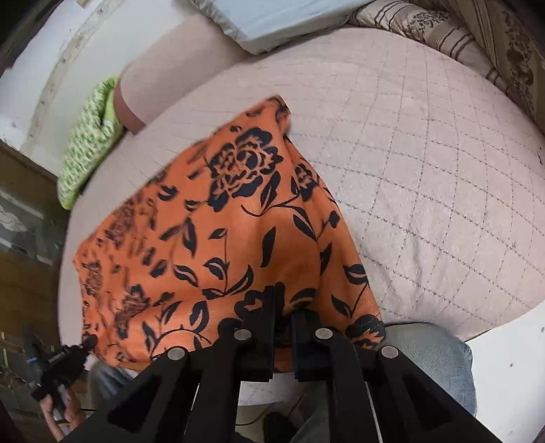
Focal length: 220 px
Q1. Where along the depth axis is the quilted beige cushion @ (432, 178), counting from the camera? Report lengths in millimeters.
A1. The quilted beige cushion @ (432, 178) sits about 155 millimeters away.

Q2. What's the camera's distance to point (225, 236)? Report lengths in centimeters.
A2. It's 17.1 centimeters away.

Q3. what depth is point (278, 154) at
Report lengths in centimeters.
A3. It's 17.7 centimeters away.

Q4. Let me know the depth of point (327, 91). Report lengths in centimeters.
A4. About 26.3 centimeters.

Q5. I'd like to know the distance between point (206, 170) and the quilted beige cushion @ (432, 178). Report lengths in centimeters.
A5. Approximately 22.1 centimeters.

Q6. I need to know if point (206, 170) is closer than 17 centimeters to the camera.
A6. no

